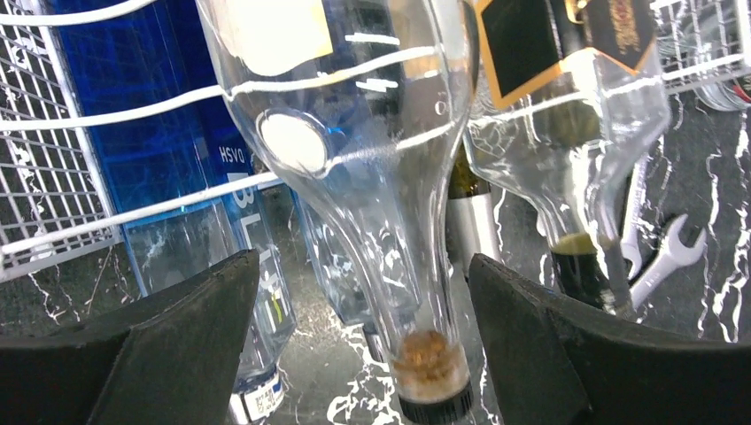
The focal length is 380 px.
Counting items across the picture from one side, which side, left or right, should you count from for the bottle near (473, 229) to be counted after the wrench near (679, 256)?
=> right
Relative to the wrench near (679, 256), is the camera's pointing error a rightward one?
=> no
